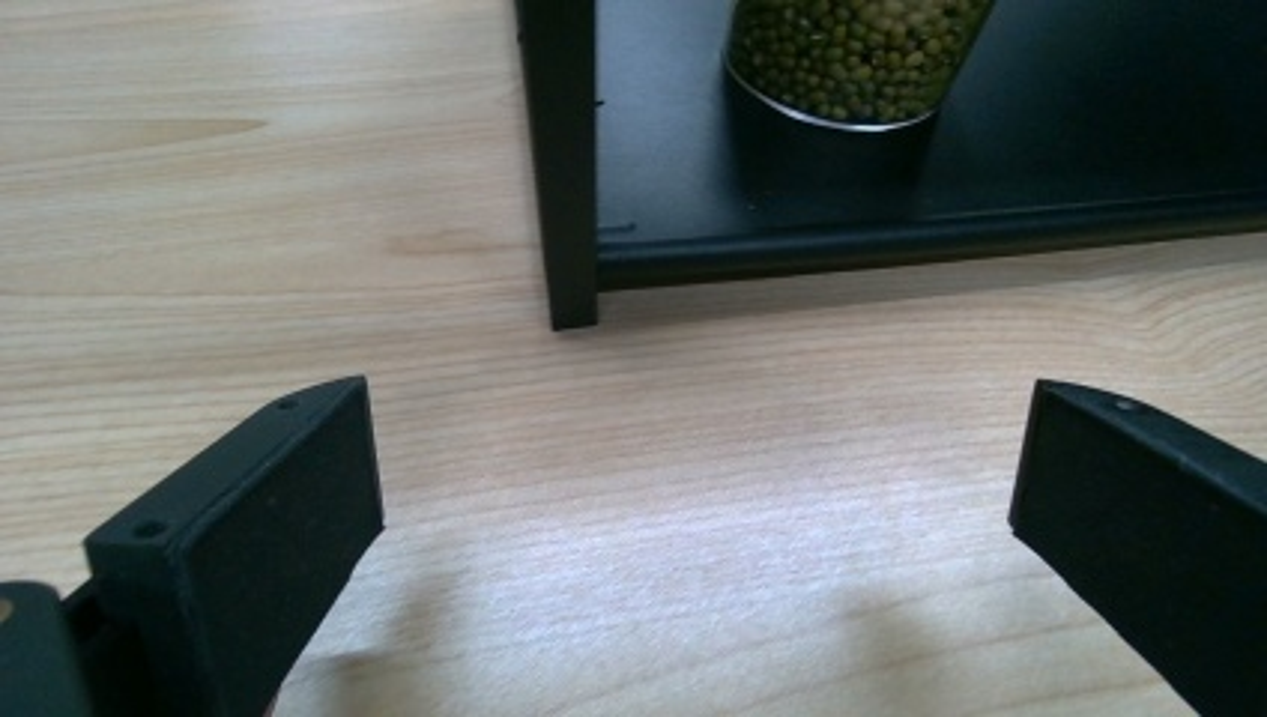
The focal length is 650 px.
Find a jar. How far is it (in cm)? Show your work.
Location: (850, 64)
Opposite edges: (730, 65), (957, 65)
Apparent size = 957 - 730 = 227 px
Actual size ≈ 5.7 cm
Depth = focal length × actual size / apparent size = 650 × 5.7 / 227 = 16.3 cm
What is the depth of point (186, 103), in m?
0.179
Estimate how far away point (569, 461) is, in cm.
12.0
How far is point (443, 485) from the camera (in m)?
0.116
